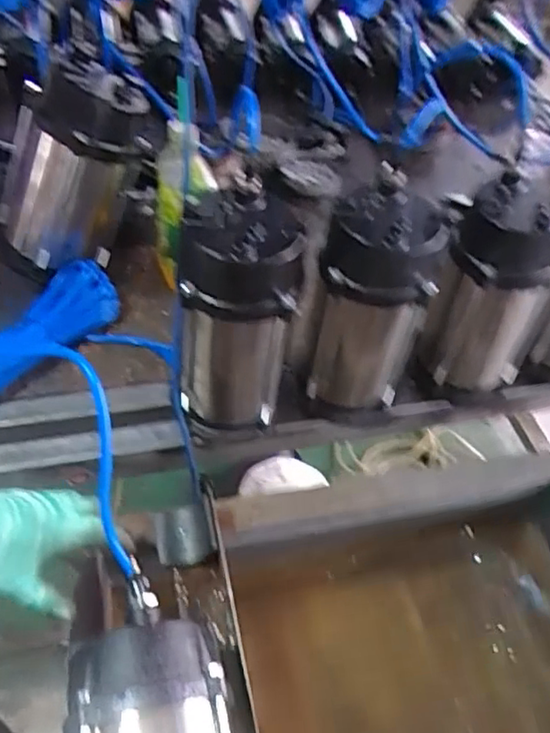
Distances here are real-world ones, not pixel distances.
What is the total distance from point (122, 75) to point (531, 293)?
0.536 metres

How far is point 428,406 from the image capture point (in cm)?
76.5

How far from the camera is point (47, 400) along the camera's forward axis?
2.383ft

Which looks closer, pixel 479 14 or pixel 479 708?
pixel 479 708

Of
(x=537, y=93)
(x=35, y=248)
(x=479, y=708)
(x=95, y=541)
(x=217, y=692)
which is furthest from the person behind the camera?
(x=537, y=93)

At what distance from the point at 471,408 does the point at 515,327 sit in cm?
14.0

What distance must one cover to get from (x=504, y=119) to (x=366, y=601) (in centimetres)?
101.6

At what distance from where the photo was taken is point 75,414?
715 millimetres

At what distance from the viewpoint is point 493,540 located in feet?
2.377

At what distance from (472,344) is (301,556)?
324 millimetres

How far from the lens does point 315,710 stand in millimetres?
688

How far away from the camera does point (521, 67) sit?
3.932 feet

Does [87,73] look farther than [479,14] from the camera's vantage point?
No

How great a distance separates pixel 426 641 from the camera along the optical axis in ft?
2.355

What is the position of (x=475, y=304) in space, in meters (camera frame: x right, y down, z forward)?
(0.218, -0.065, 0.655)

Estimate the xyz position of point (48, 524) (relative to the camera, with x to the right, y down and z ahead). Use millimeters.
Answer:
(-185, 131, 489)

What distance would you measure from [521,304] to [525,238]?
0.242 ft

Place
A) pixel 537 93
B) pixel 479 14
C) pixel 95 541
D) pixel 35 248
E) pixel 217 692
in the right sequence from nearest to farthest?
pixel 217 692
pixel 95 541
pixel 35 248
pixel 537 93
pixel 479 14

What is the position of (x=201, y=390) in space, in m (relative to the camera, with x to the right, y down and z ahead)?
(-0.082, 0.030, 0.690)

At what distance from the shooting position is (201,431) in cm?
69.1

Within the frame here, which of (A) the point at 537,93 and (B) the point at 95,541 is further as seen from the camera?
(A) the point at 537,93

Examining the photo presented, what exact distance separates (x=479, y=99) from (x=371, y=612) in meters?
1.042

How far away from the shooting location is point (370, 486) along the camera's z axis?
0.646 metres
